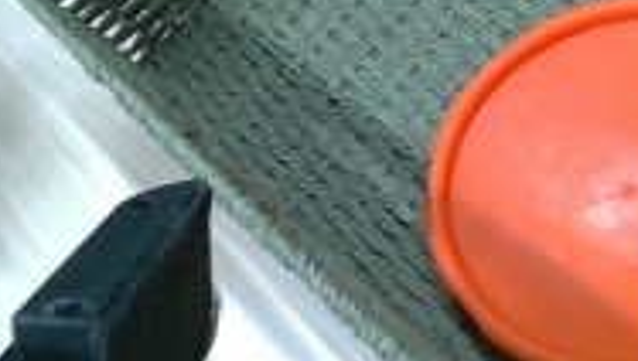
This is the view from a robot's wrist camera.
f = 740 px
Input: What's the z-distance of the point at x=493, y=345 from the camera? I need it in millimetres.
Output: The camera is 272 millimetres from the point at x=493, y=345.
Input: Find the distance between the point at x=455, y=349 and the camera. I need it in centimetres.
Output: The depth is 27.9 centimetres.
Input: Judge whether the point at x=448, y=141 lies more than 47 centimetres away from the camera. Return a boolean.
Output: False
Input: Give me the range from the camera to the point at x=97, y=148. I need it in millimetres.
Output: Depth: 428 millimetres.
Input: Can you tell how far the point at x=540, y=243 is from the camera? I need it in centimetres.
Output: That's 26.0 centimetres.
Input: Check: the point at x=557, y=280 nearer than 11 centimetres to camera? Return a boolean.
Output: False
